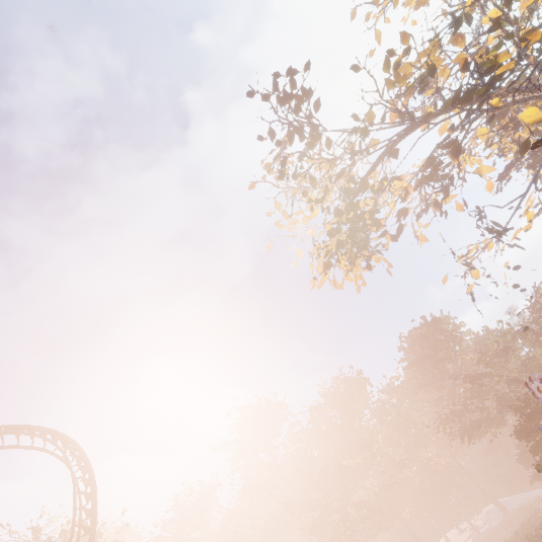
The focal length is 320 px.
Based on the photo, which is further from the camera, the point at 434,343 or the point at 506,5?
the point at 434,343

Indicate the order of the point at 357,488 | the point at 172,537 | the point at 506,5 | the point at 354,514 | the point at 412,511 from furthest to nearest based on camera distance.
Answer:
1. the point at 412,511
2. the point at 354,514
3. the point at 357,488
4. the point at 172,537
5. the point at 506,5

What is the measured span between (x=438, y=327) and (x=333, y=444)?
28.2 m

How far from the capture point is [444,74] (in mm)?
18668

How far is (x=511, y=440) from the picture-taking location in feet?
197

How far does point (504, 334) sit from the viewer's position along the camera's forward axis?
151 ft

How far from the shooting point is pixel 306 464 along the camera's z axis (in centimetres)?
5869

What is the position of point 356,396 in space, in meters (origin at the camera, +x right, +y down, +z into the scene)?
(17.92, 26.46, 67.29)

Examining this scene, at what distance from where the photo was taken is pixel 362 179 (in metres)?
21.4

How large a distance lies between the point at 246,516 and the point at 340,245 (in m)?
56.0

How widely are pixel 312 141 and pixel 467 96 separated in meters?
7.10

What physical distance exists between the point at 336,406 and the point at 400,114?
6028 centimetres

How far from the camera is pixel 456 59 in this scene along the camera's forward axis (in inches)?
499

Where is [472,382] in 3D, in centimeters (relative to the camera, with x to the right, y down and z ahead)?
(2554, 1416, 4084)

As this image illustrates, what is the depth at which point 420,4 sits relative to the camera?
1925cm

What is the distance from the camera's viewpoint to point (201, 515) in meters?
50.8

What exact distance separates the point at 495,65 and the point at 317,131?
7.75 metres

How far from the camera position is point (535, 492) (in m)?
70.4

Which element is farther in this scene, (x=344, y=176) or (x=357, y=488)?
(x=357, y=488)

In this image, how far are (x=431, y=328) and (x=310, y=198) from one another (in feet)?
136

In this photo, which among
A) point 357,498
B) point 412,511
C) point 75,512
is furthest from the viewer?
point 412,511

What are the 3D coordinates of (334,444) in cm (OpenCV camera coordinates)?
(1228, 3329, 6103)

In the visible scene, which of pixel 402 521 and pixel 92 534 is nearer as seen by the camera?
pixel 92 534
